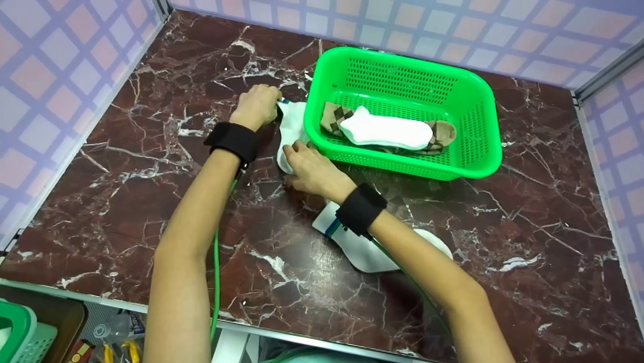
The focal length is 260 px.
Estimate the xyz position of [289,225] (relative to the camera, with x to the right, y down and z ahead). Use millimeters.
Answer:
(-66, 73, 498)

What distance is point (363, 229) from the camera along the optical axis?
15.49 inches

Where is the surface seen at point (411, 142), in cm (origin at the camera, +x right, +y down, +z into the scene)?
(18.0, -9.1, 54.3)

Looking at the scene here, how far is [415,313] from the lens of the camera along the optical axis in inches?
17.98

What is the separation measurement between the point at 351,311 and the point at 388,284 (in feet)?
0.284

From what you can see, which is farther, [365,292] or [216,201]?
[365,292]

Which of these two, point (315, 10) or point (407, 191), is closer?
point (407, 191)

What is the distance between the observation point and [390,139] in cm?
54.0

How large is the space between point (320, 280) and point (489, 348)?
0.253 metres

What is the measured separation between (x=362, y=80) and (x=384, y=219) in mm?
376

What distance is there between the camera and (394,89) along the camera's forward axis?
2.062 ft

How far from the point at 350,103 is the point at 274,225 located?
0.343m

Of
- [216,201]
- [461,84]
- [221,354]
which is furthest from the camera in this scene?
[461,84]

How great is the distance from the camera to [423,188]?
56.1 centimetres

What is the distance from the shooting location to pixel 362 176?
0.556m

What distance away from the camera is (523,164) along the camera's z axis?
0.610m

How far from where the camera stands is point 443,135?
594 mm

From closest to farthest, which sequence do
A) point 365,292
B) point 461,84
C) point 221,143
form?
point 221,143 < point 365,292 < point 461,84

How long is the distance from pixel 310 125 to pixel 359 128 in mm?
115

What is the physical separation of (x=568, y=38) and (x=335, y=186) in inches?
28.91

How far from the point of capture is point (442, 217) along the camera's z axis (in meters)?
0.538

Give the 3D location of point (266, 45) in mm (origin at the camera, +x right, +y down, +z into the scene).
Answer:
(-152, -370, 691)

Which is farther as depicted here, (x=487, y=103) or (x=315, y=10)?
(x=315, y=10)
